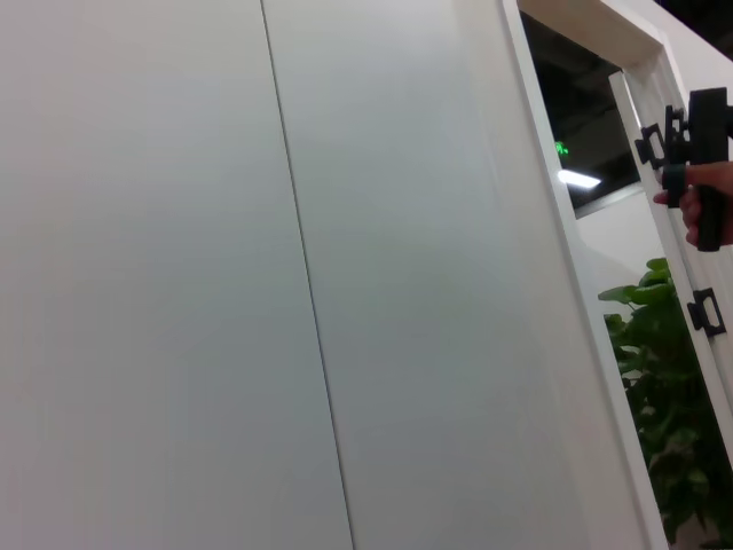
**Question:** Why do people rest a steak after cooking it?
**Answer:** Resting lets the juices redistribute so less runs out when you cut it.

**Question:** Tell me how far it is between the green plant at x=670, y=401 and pixel x=62, y=62. Use centimeters.
**Answer:** 346.0 cm.

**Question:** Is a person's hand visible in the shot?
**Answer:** Yes, at the right edge.

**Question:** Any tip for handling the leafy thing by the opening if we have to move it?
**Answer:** Go gently, don't crush the leaves.

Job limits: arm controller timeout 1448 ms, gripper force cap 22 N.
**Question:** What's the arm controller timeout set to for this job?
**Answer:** The arm controller timeout is 1448 ms.

**Question:** Which is closer to where the photo was taken from, pixel x=635, y=220 or the green plant at x=670, y=401?
**Answer:** The green plant at x=670, y=401.

**Question:** Quick check: how far is pixel x=221, y=285 from pixel x=639, y=244? Use centimeters.
**Answer:** 552.0 cm.

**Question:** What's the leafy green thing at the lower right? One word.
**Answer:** Plant

